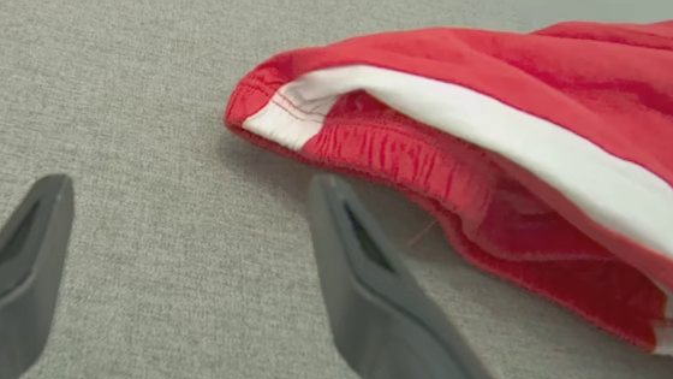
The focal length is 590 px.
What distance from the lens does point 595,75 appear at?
0.801 feet

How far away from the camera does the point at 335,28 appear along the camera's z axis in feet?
0.986

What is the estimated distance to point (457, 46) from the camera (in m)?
0.221

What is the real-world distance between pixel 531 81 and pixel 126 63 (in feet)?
0.471

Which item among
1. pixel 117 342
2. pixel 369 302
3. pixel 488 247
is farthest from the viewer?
pixel 488 247

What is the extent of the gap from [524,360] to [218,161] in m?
0.115

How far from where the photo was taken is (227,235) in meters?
0.186

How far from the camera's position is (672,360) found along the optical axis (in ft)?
0.766

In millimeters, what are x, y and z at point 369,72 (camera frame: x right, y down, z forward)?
(10, -36, 187)

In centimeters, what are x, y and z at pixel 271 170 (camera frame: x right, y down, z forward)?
(-2.3, -0.7, 21.2)

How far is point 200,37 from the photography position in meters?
0.250

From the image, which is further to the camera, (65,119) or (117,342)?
(65,119)

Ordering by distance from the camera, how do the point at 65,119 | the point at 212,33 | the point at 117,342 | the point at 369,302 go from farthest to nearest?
the point at 212,33
the point at 65,119
the point at 117,342
the point at 369,302

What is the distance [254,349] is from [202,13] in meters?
0.164

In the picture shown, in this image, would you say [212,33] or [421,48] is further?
[212,33]

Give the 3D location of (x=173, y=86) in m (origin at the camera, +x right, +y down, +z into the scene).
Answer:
(-0.062, -0.040, 0.221)

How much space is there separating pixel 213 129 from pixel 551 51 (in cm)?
12.9

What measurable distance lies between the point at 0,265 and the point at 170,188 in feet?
0.368

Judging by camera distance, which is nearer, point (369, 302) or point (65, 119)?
point (369, 302)

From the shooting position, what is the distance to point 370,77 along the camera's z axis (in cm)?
18.6

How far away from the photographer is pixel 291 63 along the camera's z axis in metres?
0.195

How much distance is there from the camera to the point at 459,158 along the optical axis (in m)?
0.187

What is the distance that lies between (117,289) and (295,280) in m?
0.055
